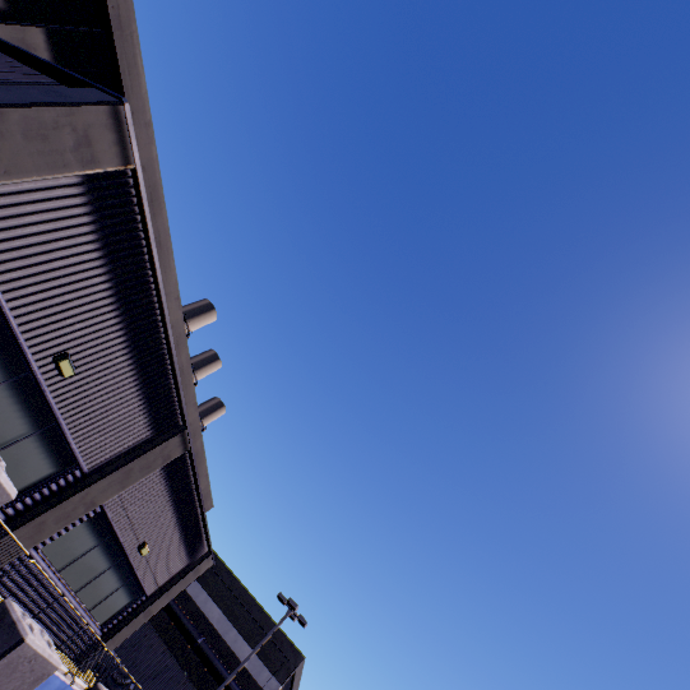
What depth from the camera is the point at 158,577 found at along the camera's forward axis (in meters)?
15.0

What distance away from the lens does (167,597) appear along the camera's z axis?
15778mm

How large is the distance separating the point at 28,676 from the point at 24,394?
17.7ft

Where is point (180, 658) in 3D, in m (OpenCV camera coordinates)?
(-12.58, 24.06, 31.31)

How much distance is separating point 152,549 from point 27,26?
15493 millimetres

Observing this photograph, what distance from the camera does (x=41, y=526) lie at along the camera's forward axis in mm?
9606

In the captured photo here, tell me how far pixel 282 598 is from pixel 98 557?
52.3ft

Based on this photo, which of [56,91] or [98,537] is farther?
[98,537]

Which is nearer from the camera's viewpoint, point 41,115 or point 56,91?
point 41,115

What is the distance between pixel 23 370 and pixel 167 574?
10993mm

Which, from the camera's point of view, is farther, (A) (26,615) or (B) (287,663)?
(B) (287,663)

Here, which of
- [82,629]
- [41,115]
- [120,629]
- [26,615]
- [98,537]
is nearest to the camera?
[41,115]

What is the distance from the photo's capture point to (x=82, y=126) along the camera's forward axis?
642 cm

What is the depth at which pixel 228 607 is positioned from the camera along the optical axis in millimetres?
34235

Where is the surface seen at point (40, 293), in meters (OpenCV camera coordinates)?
(-5.27, -0.86, 7.35)

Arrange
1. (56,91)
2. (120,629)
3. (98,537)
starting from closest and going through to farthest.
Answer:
(56,91)
(98,537)
(120,629)

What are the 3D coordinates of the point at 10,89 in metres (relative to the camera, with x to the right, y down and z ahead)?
(-4.84, -3.69, 6.25)

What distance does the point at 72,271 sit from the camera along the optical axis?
7.55 metres

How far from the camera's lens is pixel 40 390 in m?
8.26

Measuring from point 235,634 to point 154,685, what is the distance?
7.40 meters

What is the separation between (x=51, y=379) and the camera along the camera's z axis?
827 cm

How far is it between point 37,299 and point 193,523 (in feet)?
34.3

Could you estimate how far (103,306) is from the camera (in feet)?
27.3
